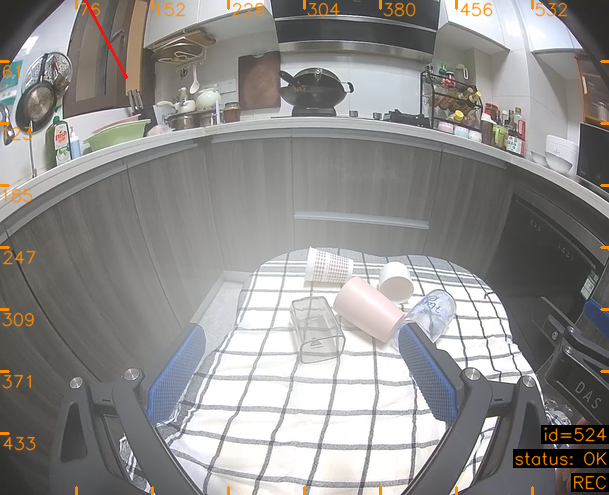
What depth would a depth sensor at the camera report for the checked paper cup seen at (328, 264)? Approx. 45.9 centimeters.
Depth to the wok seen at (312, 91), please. Approx. 83.1 centimeters.
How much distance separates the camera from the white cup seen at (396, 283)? Approx. 40.7 centimeters.
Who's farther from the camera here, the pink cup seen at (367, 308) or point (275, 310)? Point (275, 310).
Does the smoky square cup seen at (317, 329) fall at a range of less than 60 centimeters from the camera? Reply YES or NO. YES.
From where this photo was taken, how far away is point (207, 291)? Approx. 104.6 centimeters.
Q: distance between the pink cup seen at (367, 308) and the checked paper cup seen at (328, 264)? Approx. 13.7 centimeters.
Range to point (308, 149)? Approx. 82.3 centimeters.
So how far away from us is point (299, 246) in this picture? Approx. 105.8 centimeters.
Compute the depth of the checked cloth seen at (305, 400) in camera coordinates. Approx. 27.4 centimeters.
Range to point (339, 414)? Approx. 25.4 centimeters.
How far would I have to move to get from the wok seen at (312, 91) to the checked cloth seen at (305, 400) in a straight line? Approx. 107.4 centimeters.
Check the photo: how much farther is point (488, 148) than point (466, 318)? Approx. 26.8 centimeters.
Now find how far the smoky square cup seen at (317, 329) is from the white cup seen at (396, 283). Approx. 18.4 centimeters.
